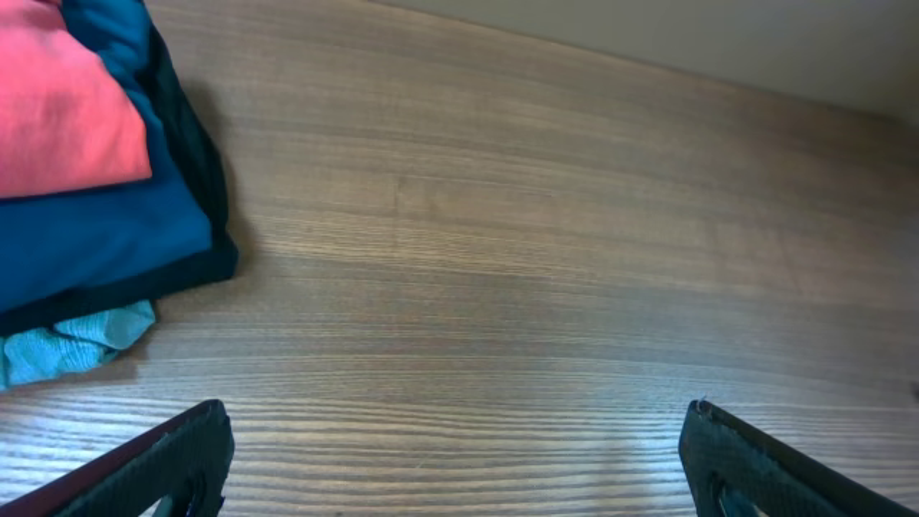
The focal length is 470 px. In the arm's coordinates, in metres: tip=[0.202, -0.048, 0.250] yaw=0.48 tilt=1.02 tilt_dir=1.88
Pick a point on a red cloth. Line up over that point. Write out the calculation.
Red cloth: at (72, 122)
Going straight down, the gripper lands at: (355, 501)
Gap right in the picture ≈ -0.174 m
Gap up in the picture ≈ 0.161 m
Picture right, in the arm's axes = (cos(yaw), sin(yaw)) = (cos(0.48), sin(0.48)) = (0.887, 0.462)
Picture up, in the arm's axes = (-sin(yaw), cos(yaw)) = (-0.462, 0.887)
Move = gap right * picture right + gap up * picture up = -0.174 * (0.887, 0.462) + 0.161 * (-0.462, 0.887) = (-0.229, 0.062) m
Target = tip + move = (0.202, -0.048) + (-0.229, 0.062) = (-0.027, 0.014) m
Length of the move = sqrt((-0.229)^2 + 0.062^2) = 0.237 m
Lined up before moving (within 0.02 m)? 0.237 >= 0.02, so no
